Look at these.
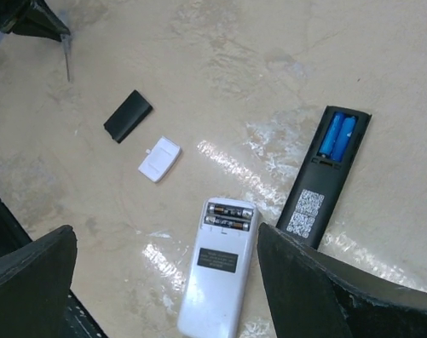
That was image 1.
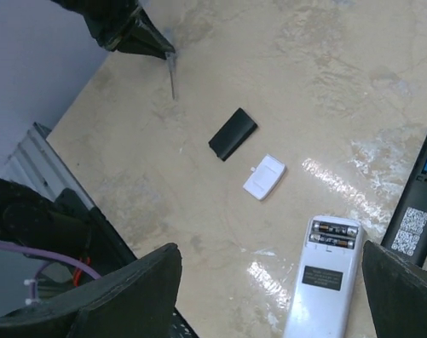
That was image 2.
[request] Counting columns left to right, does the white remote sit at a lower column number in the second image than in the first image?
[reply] No.
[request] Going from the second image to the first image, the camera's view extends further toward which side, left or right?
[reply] Right.
